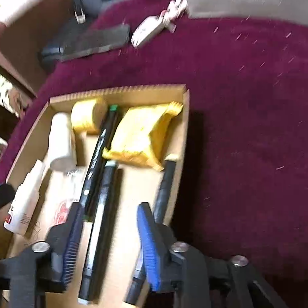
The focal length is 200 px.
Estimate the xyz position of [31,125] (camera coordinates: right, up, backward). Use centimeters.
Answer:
(-20.8, 5.1, -30.3)

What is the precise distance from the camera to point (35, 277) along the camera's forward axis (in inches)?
2.10

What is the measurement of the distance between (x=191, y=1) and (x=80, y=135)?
0.329 metres

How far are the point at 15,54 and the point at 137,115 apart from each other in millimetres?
1174

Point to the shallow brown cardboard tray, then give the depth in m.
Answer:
[180,126], 0.208 m

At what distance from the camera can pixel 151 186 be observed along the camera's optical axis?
0.195 meters

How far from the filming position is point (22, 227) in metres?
0.191

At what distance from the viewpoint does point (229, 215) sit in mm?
168

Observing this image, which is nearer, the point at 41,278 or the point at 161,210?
the point at 41,278

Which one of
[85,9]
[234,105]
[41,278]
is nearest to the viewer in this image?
[41,278]

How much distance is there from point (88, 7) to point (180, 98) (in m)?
1.427

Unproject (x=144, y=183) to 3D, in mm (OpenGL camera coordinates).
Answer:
(-9, -29, -199)

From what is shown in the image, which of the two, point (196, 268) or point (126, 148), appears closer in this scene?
point (196, 268)

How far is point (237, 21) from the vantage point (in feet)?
0.993

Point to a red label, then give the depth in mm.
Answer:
(9, 219), 185 mm

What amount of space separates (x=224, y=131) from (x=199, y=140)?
2.9cm

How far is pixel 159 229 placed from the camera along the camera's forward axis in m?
0.096

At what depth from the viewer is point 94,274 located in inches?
6.08

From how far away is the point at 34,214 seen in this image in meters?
0.211
